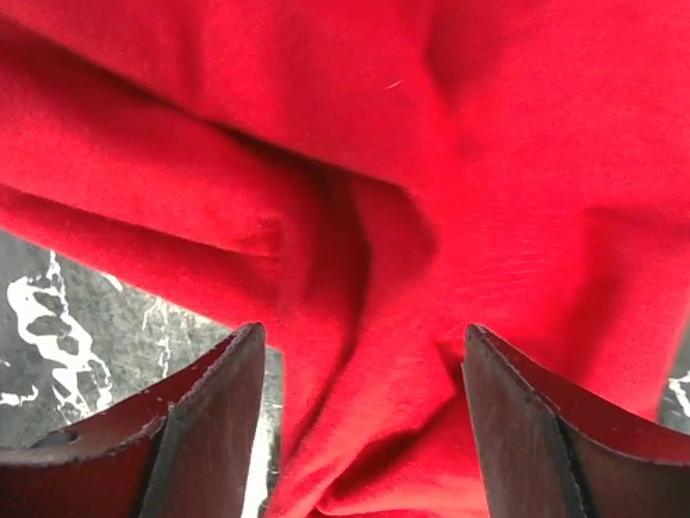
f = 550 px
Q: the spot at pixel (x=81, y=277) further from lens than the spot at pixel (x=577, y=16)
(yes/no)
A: yes
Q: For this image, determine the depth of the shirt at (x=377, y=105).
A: 15.9 cm
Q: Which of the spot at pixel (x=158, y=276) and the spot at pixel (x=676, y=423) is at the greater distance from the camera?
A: the spot at pixel (x=676, y=423)
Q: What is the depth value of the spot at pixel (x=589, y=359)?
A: 19.6 cm
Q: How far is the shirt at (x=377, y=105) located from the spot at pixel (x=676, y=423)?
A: 20.9 cm
